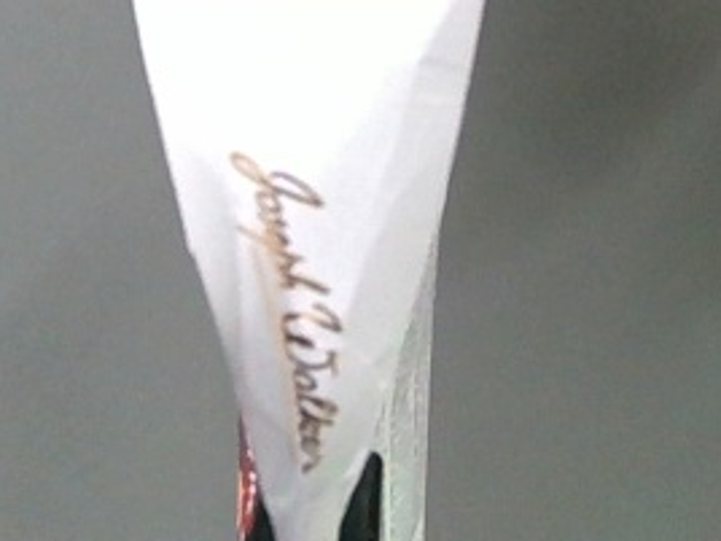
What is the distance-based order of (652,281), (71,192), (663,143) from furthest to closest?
(652,281) → (663,143) → (71,192)

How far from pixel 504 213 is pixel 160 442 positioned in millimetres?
221

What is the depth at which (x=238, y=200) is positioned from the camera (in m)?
0.120

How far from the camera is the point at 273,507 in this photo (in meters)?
0.129

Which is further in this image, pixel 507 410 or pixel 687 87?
pixel 507 410

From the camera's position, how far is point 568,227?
0.557m

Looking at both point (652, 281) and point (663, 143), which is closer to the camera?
point (663, 143)

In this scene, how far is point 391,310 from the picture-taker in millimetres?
124

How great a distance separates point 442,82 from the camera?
12.1 cm

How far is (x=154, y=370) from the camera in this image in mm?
554

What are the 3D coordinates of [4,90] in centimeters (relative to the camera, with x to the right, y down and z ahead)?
(-16.3, -8.3, 47.6)

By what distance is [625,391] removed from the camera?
2.004ft

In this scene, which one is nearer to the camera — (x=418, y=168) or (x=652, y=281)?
(x=418, y=168)

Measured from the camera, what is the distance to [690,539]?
26.38 inches

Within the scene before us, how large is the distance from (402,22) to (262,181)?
0.079 feet

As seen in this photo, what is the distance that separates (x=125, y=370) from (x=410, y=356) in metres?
0.155

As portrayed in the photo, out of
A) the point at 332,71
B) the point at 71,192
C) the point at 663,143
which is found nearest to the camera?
the point at 332,71

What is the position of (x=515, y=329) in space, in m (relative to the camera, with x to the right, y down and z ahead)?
(0.086, 0.031, 0.580)

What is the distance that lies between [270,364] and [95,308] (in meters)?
0.428

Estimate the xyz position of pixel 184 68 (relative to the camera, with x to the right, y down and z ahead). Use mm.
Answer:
(-20, -23, 120)

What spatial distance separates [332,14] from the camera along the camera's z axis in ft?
0.383

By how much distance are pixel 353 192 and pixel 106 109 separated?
0.392m
